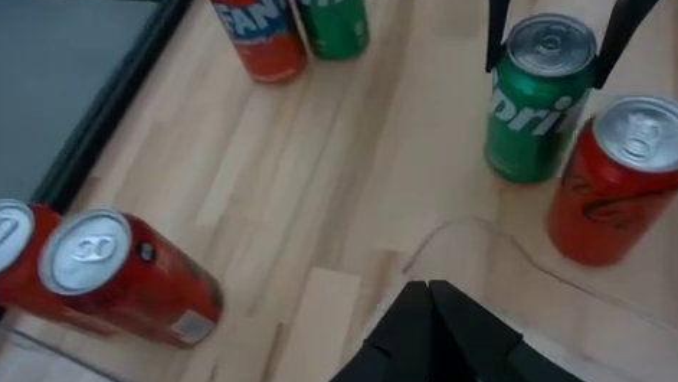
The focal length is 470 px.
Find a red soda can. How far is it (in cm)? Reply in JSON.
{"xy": [125, 277], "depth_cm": 26.4}
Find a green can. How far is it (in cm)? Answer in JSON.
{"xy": [544, 68], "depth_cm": 28.4}
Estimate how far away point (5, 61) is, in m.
1.961
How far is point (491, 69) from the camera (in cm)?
31.2
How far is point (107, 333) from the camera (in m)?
0.373
